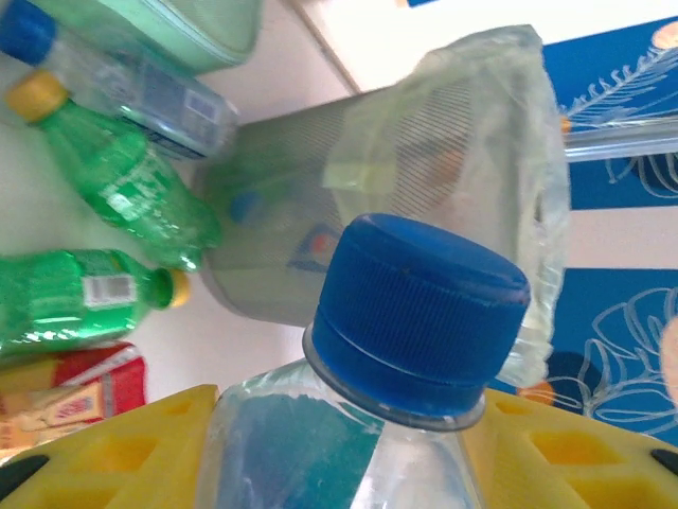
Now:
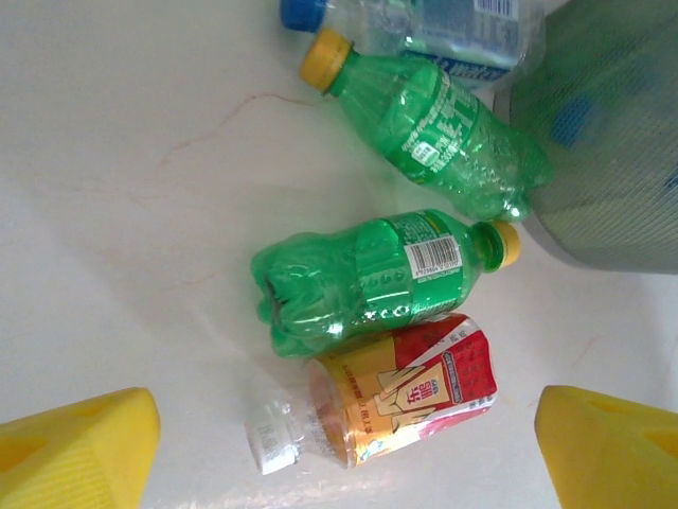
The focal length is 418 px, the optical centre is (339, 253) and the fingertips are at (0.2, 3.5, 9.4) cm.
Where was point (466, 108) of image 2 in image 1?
[163, 178]
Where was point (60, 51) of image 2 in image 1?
out of view
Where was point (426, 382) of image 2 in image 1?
[80, 400]
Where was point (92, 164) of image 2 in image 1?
out of view
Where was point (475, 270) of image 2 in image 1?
[146, 307]
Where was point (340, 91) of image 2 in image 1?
[49, 129]
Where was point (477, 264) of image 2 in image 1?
[149, 302]
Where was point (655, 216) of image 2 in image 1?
[283, 284]
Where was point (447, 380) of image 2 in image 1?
[102, 398]
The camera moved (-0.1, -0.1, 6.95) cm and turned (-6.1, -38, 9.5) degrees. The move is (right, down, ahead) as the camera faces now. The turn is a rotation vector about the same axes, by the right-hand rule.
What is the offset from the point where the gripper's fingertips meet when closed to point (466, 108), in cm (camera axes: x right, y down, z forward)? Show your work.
Match in image 1: (163, 178)
Lens distortion: small
Corrected for the turn = (163, 178) rotated by (6.1, 38, -9.5) degrees = (437, 141)
Shift in y = 141 - 108 = 33 px
Pixels from centre = 141 - 253 = -112 px
Depth = (focal length * move down - pixels from centre * move ahead) / shift = (418 * (-0.1) - (-112) * 6.95) / 33 = (-41.8 - (-778.4)) / 33 = 736.6 / 33 = 22.3 cm
Right of the camera = (x - centre x) * depth / focal length = (466 - 339) * 22.3 / 418 = 6.8 cm
Down from the camera = (y - centre y) * depth / focal length = (108 - 253) * 22.3 / 418 = -7.7 cm
Offset = (right, down, depth) - fingertips = (6.8, -7.7, 22.3) - (0.2, 3.5, 9.4) = (6.6, -11.2, 12.9) cm
If I closed now, would that point be between the fingertips? no
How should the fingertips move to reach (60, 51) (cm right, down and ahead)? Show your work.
Match in image 1: out of view, so can't triangulate
Depth by eye ~ 20.3 cm
Right of the camera ~ -13.7 cm
Down from the camera ~ -10.0 cm
Offset = (right, down, depth) - fingertips = (-13.7, -10.0, 20.3) - (0.2, 3.5, 9.4) = (-13.9, -13.5, 10.9) cm
If I closed now, would that point be between the fingertips? no
